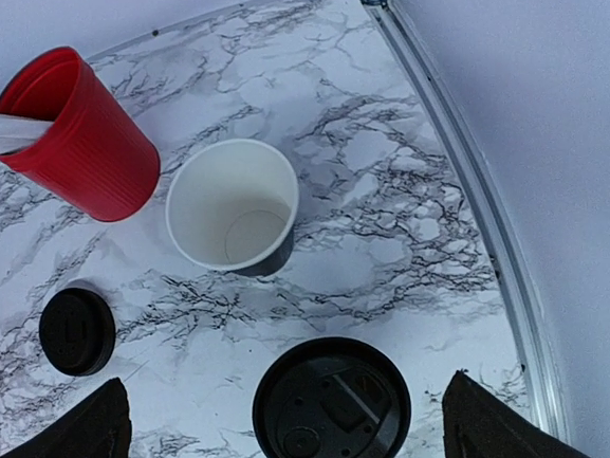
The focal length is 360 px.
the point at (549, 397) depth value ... 27.9 centimeters
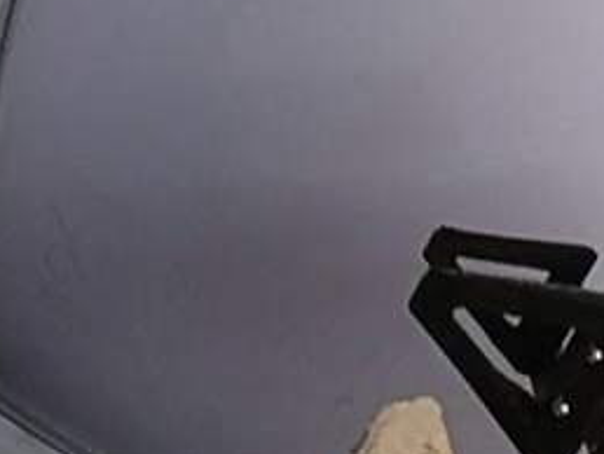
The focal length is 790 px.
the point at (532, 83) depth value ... 57.4 centimeters
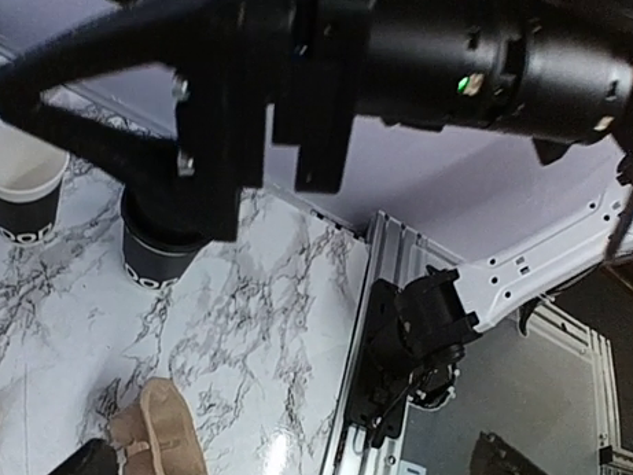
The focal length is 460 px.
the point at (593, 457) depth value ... 60.5 centimeters
